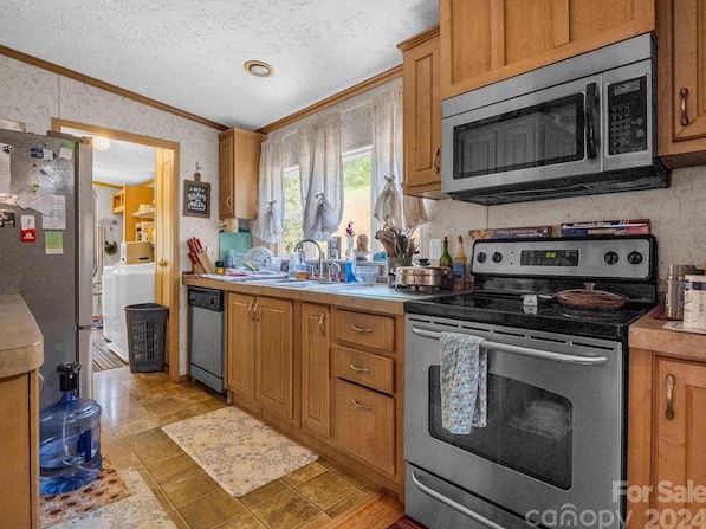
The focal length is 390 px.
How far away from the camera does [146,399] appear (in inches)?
118

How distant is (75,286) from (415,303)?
180 cm

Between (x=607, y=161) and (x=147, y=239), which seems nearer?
(x=607, y=161)

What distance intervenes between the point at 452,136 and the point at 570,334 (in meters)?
1.03

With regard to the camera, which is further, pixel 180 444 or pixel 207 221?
pixel 207 221

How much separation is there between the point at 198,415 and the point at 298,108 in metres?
2.51

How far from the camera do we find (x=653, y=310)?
1.35 meters

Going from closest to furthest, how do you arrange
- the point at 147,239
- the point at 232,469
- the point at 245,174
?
the point at 232,469 < the point at 245,174 < the point at 147,239

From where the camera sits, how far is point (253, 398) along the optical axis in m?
2.53

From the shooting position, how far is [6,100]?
2.63 metres

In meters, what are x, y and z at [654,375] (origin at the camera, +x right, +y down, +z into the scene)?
(0.81, 0.30, 1.03)

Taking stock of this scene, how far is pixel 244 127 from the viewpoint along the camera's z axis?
3769 millimetres

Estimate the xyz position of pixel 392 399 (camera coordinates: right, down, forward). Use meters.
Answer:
(0.17, 0.59, 1.68)

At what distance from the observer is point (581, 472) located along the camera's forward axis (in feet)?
3.70

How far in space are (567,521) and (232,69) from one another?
305 centimetres

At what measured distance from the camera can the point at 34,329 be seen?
36.3 inches

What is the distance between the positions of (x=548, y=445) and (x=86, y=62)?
3537 mm

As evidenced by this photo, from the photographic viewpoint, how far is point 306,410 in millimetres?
2125

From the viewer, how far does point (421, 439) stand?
1542 millimetres

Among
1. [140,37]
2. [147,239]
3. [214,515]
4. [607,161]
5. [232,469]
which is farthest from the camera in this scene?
[147,239]

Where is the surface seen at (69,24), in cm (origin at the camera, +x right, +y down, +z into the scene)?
(-170, -144, 235)

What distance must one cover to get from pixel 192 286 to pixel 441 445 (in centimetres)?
263

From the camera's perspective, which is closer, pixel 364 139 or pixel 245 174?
pixel 364 139
